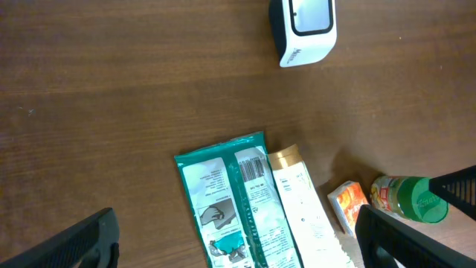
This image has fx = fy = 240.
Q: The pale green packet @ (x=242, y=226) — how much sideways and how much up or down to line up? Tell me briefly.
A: You'd go 4 millimetres right and 204 millimetres down.
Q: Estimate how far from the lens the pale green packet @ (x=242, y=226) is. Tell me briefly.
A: Approximately 352 millimetres.
